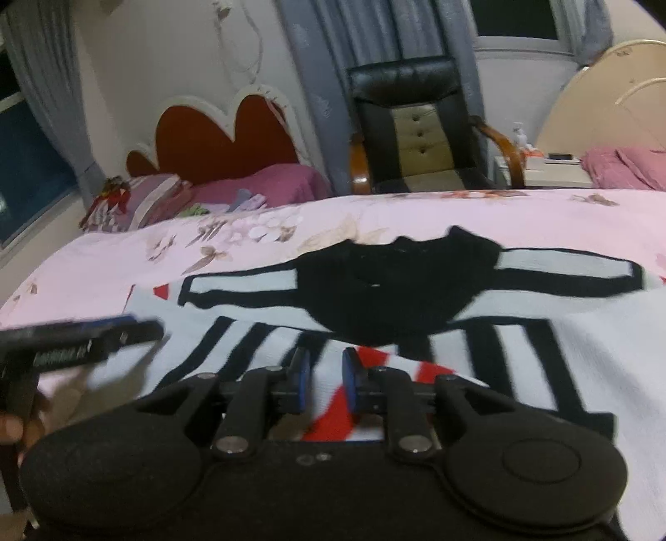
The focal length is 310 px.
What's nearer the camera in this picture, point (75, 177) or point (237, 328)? Point (237, 328).
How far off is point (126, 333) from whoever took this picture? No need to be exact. 16 cm.
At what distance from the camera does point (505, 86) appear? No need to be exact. 102 cm.
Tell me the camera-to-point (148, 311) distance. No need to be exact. 25 cm.
